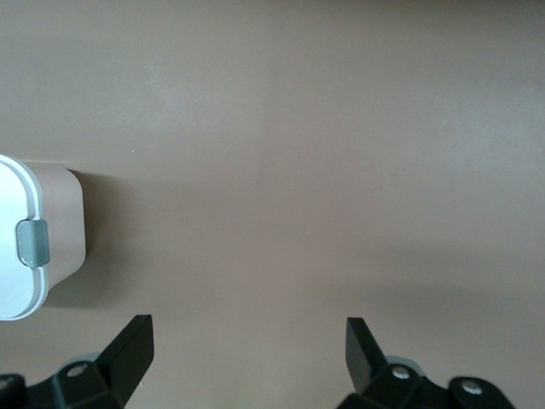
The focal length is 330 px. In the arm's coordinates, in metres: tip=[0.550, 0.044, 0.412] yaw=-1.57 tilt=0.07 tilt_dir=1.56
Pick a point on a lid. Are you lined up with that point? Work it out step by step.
Lid: at (23, 226)
Going straight down, the gripper lands at: (282, 212)
Error right in the image ≈ -0.314 m
Error up in the image ≈ 0.010 m (measured parallel to the ground, though from here the point appears below the landing spot)
Image right, in the arm's axes = (cos(yaw), sin(yaw)) = (cos(-1.57), sin(-1.57)) = (0.001, -1.000)
Image up, in the arm's axes = (-sin(yaw), cos(yaw)) = (1.000, 0.001)
Move = error right × image right + error up × image up = -0.314 × (0.001, -1.000) + 0.010 × (1.000, 0.001) = (0.010, 0.314) m
New position = tip + move = (0.550, 0.044) + (0.010, 0.314) = (0.560, 0.358) m
Length of the move = √(0.010² + 0.314²) = 0.314 m
Lined up (within 0.02 m)? 0.314 ≥ 0.02, so no
